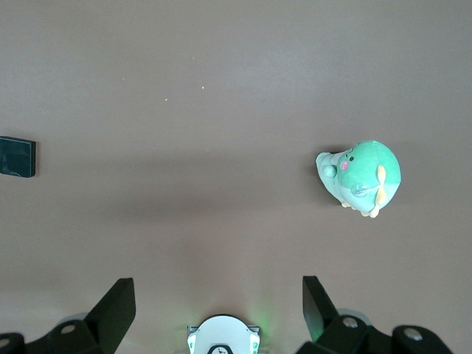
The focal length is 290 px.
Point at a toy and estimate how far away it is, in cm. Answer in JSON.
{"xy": [361, 176], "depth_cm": 46.9}
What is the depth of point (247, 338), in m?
0.71
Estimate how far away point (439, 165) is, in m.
0.64
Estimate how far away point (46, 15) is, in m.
0.57
